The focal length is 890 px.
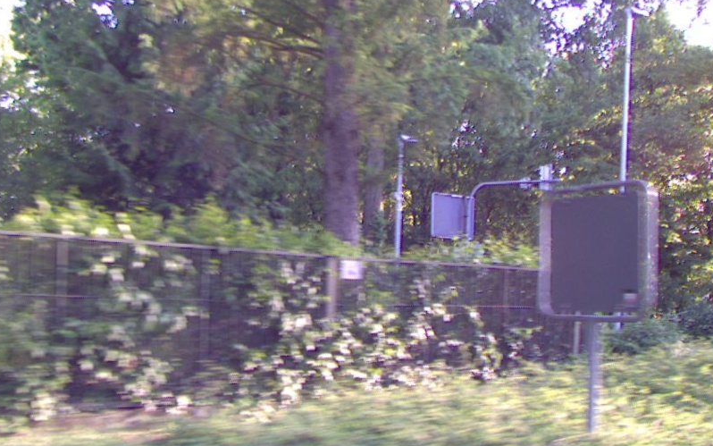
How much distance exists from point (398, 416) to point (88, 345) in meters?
3.54

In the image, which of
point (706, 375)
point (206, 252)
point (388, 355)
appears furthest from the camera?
point (388, 355)

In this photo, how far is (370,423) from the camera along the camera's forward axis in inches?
209

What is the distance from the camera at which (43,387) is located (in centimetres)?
738

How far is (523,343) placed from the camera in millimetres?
12564

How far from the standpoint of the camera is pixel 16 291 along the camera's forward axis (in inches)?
289

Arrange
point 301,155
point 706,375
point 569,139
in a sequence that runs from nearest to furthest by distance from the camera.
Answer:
point 706,375 < point 301,155 < point 569,139

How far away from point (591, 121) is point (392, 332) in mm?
37115

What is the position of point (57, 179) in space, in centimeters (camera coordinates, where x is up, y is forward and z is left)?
(96, 1925, 665)

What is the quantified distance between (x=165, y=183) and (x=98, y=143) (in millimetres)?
2225

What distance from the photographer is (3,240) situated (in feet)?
24.7

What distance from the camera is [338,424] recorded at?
5.25m

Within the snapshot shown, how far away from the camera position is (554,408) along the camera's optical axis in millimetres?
5596

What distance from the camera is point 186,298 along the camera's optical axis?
8706mm

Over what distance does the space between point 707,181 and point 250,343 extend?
4941 centimetres

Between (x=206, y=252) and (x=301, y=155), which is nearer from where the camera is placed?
(x=206, y=252)

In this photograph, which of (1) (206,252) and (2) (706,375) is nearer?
(2) (706,375)

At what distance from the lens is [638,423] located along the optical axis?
17.0ft

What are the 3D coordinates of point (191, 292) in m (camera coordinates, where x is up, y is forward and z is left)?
(-0.67, 8.77, 1.67)

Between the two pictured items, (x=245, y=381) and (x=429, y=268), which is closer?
(x=245, y=381)

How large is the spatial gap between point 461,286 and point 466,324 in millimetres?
489

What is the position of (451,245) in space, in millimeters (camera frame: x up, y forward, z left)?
(-294, 11803, -1209)

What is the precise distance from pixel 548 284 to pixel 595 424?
3.02 feet
